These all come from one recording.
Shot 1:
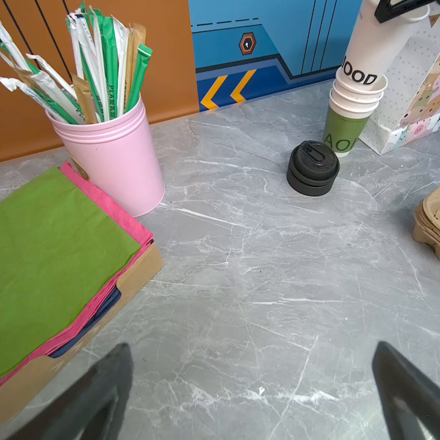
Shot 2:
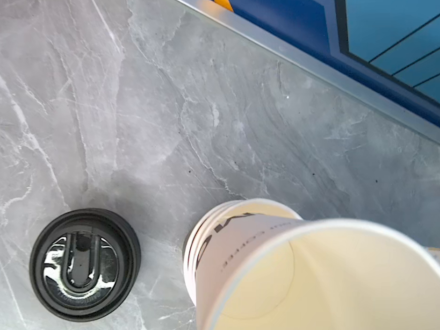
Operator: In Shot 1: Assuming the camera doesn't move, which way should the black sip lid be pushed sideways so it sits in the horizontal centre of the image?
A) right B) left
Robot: B
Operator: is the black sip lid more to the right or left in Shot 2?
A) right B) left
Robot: B
